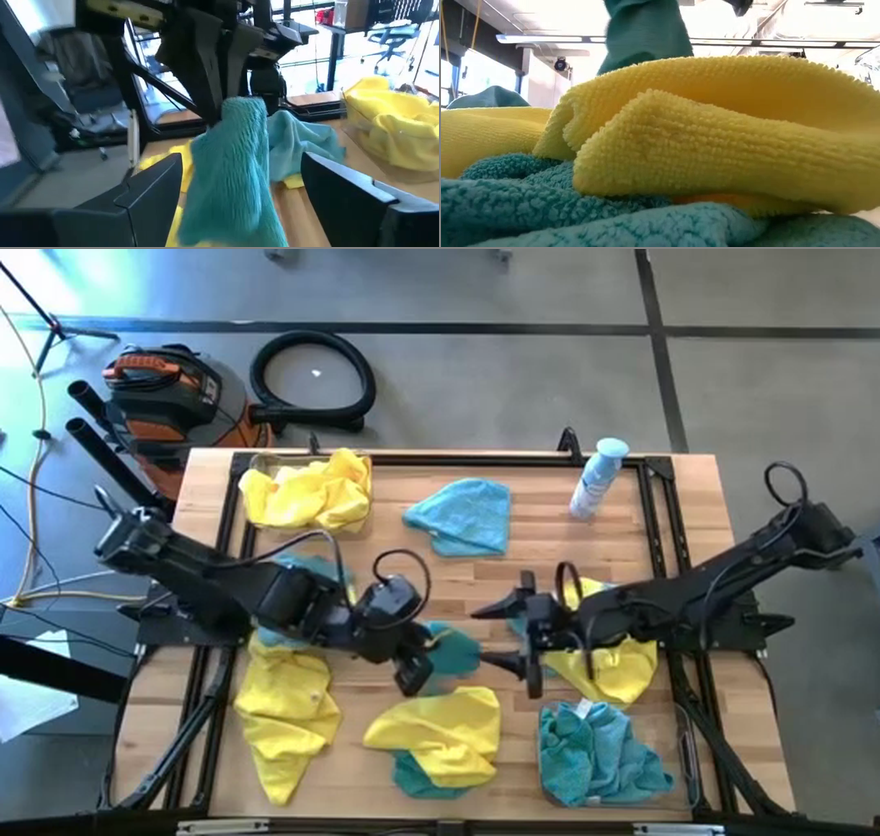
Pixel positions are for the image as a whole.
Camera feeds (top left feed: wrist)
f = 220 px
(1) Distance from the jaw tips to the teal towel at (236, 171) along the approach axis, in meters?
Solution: 0.010
